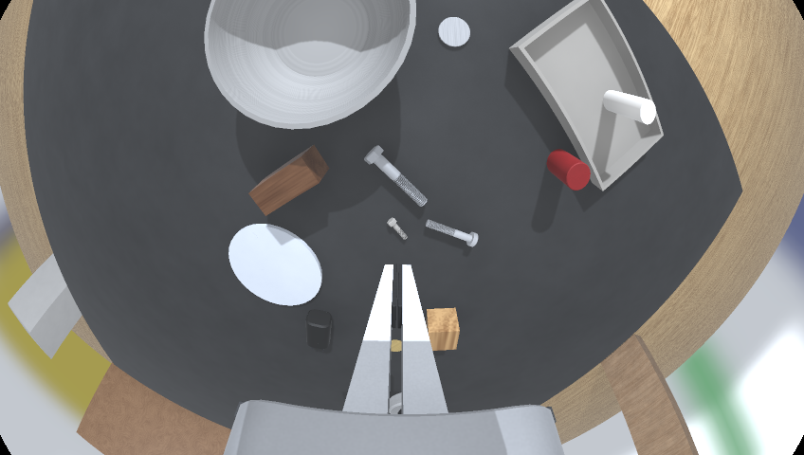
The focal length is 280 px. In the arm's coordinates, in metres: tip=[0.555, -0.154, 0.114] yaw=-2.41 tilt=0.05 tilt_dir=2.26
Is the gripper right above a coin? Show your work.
Coin: at (454, 31)
Where the gripper would land: (399, 191)
Offset right in the picture ≈ 0.032 m
Offset up in the picture ≈ 0.115 m
Picture right, in the arm's axes = (cos(yaw), sin(yaw)) = (cos(-2.41), sin(-2.41)) = (-0.744, -0.668)
Picture up, in the arm's axes = (-sin(yaw), cos(yaw)) = (0.668, -0.744)
Move = offset right · picture right + offset up · picture up = 0.032 · (-0.744, -0.668) + 0.115 · (0.668, -0.744) = (0.053, -0.107) m
New position = tip + move = (0.555, -0.154) + (0.053, -0.107) = (0.608, -0.261) m
Length of the move = √(0.053² + (-0.107)²) = 0.119 m
Lined up (within 0.02 m)? 0.119 ≥ 0.02, so no
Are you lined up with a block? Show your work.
Block: at (289, 180)
Where the gripper would land: (399, 191)
Offset right in the picture ≈ -0.070 m
Offset up in the picture ≈ 0.020 m
Picture right, in the arm's axes = (cos(yaw), sin(yaw)) = (cos(-2.41), sin(-2.41)) = (-0.744, -0.668)
Picture up, in the arm's axes = (-sin(yaw), cos(yaw)) = (0.668, -0.744)
Move = offset right · picture right + offset up · picture up = -0.070 · (-0.744, -0.668) + 0.020 · (0.668, -0.744) = (0.065, 0.032) m
New position = tip + move = (0.555, -0.154) + (0.065, 0.032) = (0.620, -0.122) m
Length of the move = √(0.065² + 0.032²) = 0.072 m
Lined up (within 0.02 m)? 0.072 ≥ 0.02, so no
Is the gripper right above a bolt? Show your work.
Bolt: at (394, 174)
Where the gripper would land: (399, 191)
Offset right in the picture ≈ -0.003 m
Offset up in the picture ≈ 0.018 m
Picture right, in the arm's axes = (cos(yaw), sin(yaw)) = (cos(-2.41), sin(-2.41)) = (-0.744, -0.668)
Picture up, in the arm's axes = (-sin(yaw), cos(yaw)) = (0.668, -0.744)
Move = offset right · picture right + offset up · picture up = -0.003 · (-0.744, -0.668) + 0.018 · (0.668, -0.744) = (0.014, -0.011) m
New position = tip + move = (0.555, -0.154) + (0.014, -0.011) = (0.569, -0.165) m
Length of the move = √(0.014² + (-0.011)²) = 0.018 m
Lined up (within 0.02 m)? 0.018 < 0.02, so yes
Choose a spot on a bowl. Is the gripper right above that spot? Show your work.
Bowl: at (305, 56)
Where the gripper would land: (399, 191)
Offset right in the picture ≈ -0.062 m
Offset up in the picture ≈ 0.099 m
Picture right, in the arm's axes = (cos(yaw), sin(yaw)) = (cos(-2.41), sin(-2.41)) = (-0.744, -0.668)
Picture up, in the arm's axes = (-sin(yaw), cos(yaw)) = (0.668, -0.744)
Move = offset right · picture right + offset up · picture up = -0.062 · (-0.744, -0.668) + 0.099 · (0.668, -0.744) = (0.112, -0.032) m
New position = tip + move = (0.555, -0.154) + (0.112, -0.032) = (0.667, -0.186) m
Length of the move = √(0.112² + (-0.032)²) = 0.116 m
Lined up (within 0.02 m)? 0.116 ≥ 0.02, so no
